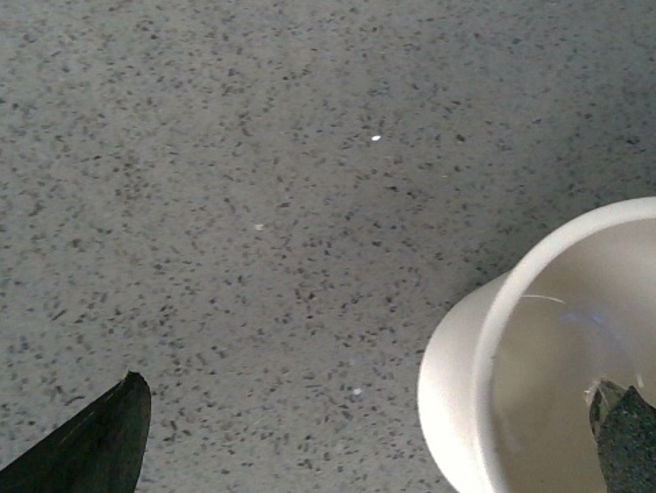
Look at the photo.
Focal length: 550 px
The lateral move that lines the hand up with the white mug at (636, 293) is 0.092 m to the right.
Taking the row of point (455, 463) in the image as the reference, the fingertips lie above it.
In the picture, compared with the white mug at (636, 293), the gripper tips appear lower.
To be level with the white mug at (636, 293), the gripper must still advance 0.067 m.
